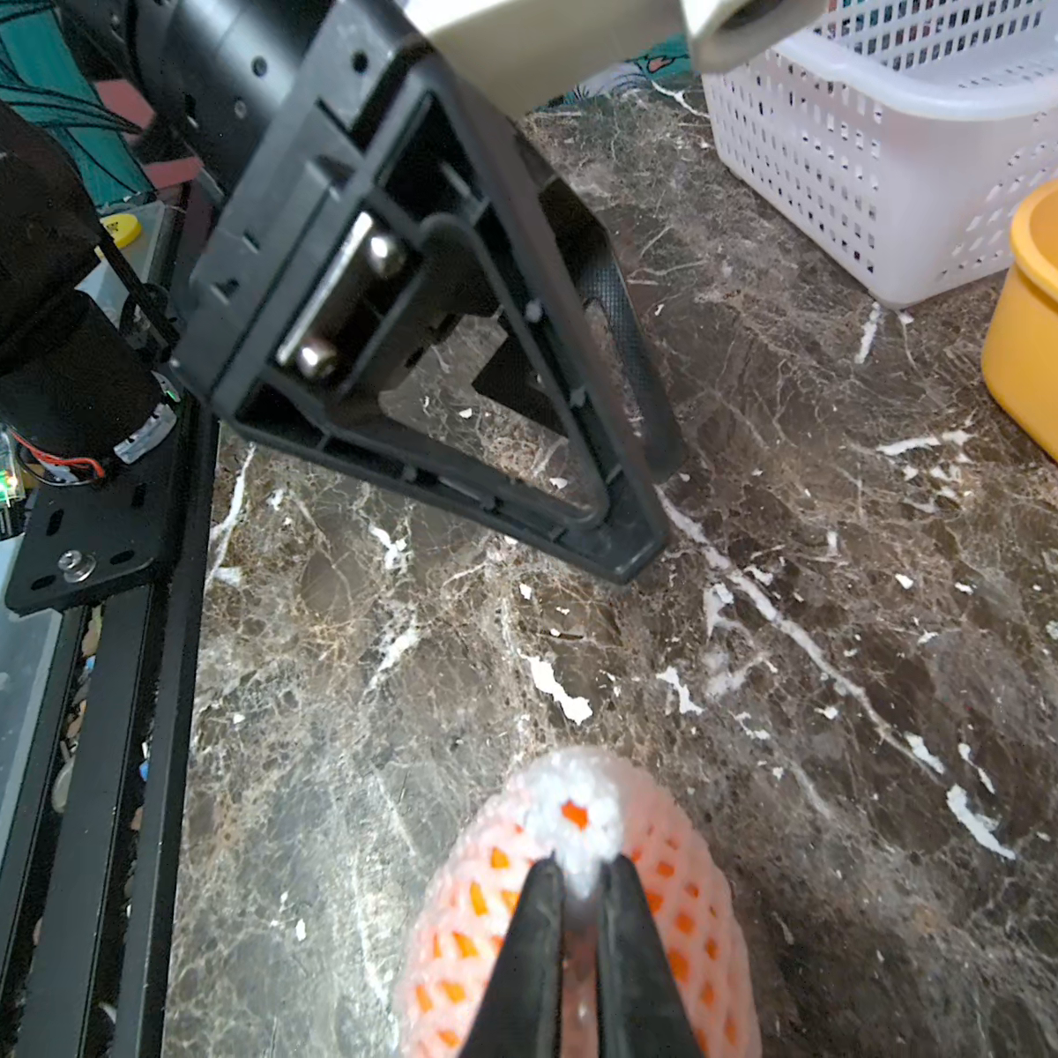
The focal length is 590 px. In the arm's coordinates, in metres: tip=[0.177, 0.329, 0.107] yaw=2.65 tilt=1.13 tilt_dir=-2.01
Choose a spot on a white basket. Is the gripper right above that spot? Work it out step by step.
White basket: pixel (908, 115)
Spot straight below the gripper: (578, 882)
Gap right in the picture ~ 0.124 m
Gap up in the picture ~ 0.239 m
Picture right, in the arm's axes = (cos(yaw), sin(yaw)) = (cos(2.65), sin(2.65)) = (-0.882, 0.472)
Picture up, in the arm's axes = (-sin(yaw), cos(yaw)) = (-0.472, -0.882)
Move = gap right * picture right + gap up * picture up = 0.124 * (-0.882, 0.472) + 0.239 * (-0.472, -0.882) = (-0.222, -0.152) m
Target = tip + move = (0.177, 0.329) + (-0.222, -0.152) = (-0.045, 0.177) m
Distance to move = sqrt((-0.222)**2 + (-0.152)**2) = 0.269 m
Lined up (within 0.02 m)? 0.269 >= 0.02, so no
